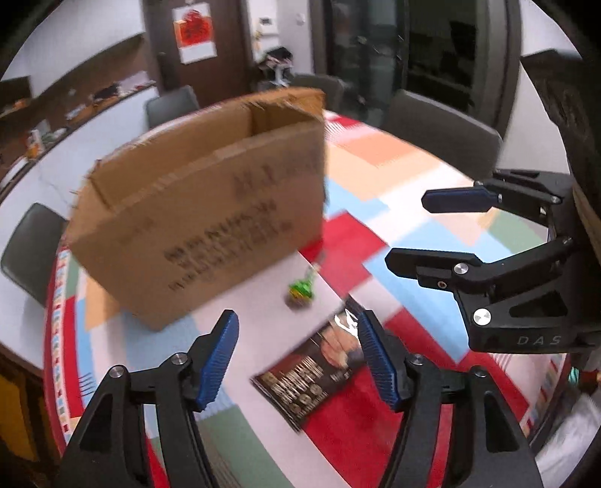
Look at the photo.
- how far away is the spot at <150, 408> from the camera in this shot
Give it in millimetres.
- 158 millimetres, roughly.
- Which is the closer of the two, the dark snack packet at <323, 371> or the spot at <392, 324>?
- The dark snack packet at <323, 371> sits closer.
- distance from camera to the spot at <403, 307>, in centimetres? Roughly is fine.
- I'd estimate 22 centimetres.
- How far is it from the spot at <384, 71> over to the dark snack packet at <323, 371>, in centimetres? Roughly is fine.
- About 172 centimetres, straight-line.
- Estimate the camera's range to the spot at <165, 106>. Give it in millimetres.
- The camera is 1145 millimetres from the spot at <165, 106>.
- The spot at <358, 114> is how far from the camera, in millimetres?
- Roughly 1567 millimetres from the viewpoint.
